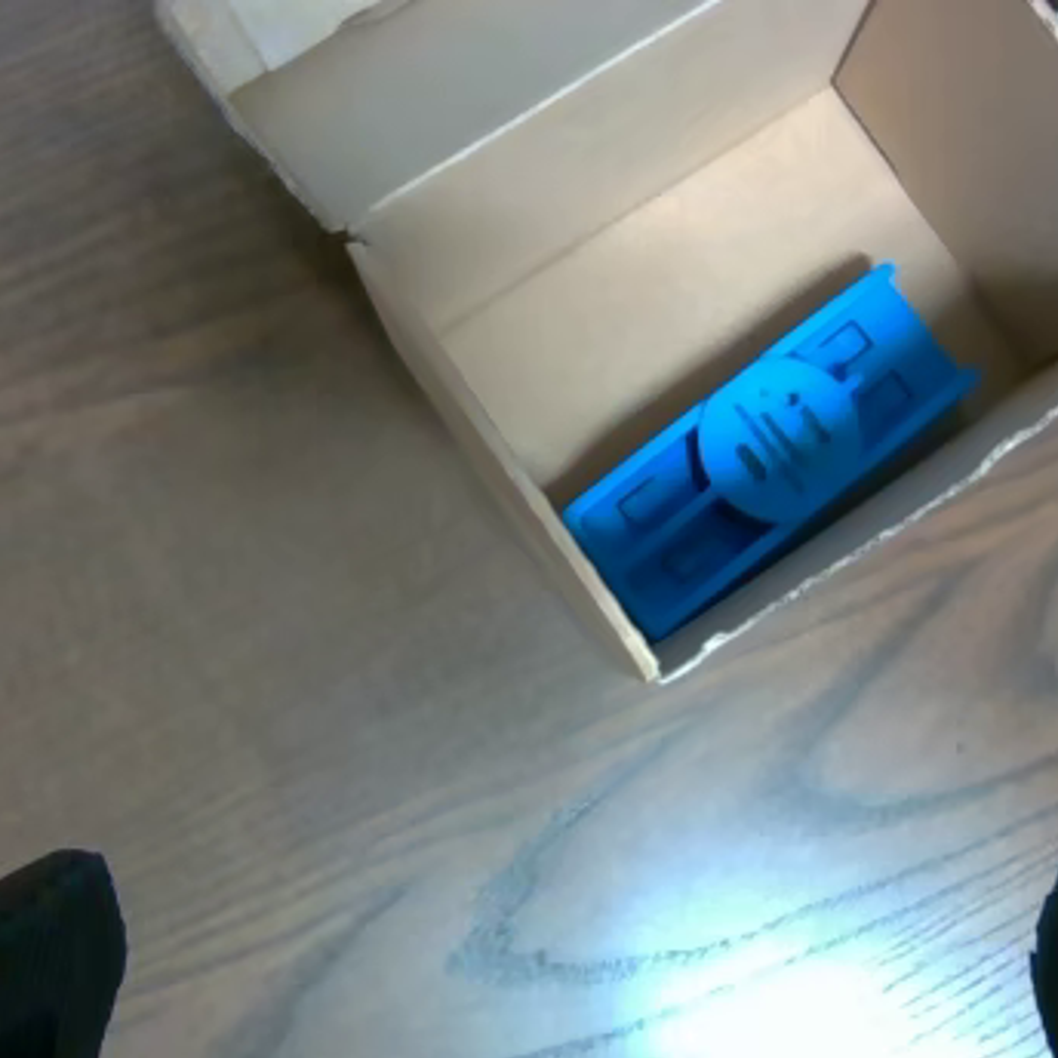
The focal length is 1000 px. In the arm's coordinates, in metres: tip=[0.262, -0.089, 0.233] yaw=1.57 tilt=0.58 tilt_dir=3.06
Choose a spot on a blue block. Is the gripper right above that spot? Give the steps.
Blue block: pixel (696, 512)
Spot straight below the gripper: (527, 745)
Offset right in the image ~ 0.054 m
Offset up in the image ~ 0.076 m
Image right, in the arm's axes = (cos(yaw), sin(yaw)) = (cos(1.57), sin(1.57)) = (0.001, 1.000)
Image up, in the arm's axes = (-sin(yaw), cos(yaw)) = (-1.000, 0.001)
Move = offset right * image right + offset up * image up = 0.054 * (0.001, 1.000) + 0.076 * (-1.000, 0.001) = (-0.076, 0.054) m
Goal = tip + move = (0.262, -0.089) + (-0.076, 0.054) = (0.186, -0.035) m
Distance to move = sqrt((-0.076)**2 + 0.054**2) = 0.093 m
Lined up (within 0.02 m)? 0.093 >= 0.02, so no
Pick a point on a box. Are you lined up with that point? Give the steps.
Box: pixel (613, 173)
Spot straight below the gripper: (527, 745)
Offset right in the image ~ 0.026 m
Offset up in the image ~ 0.186 m
Image right, in the arm's axes = (cos(yaw), sin(yaw)) = (cos(1.57), sin(1.57)) = (0.001, 1.000)
Image up, in the arm's axes = (-sin(yaw), cos(yaw)) = (-1.000, 0.001)
Move = offset right * image right + offset up * image up = 0.026 * (0.001, 1.000) + 0.186 * (-1.000, 0.001) = (-0.186, 0.026) m
Goal = tip + move = (0.262, -0.089) + (-0.186, 0.026) = (0.076, -0.063) m
Distance to move = sqrt((-0.186)**2 + 0.026**2) = 0.188 m
Lined up (within 0.02 m)? 0.188 >= 0.02, so no
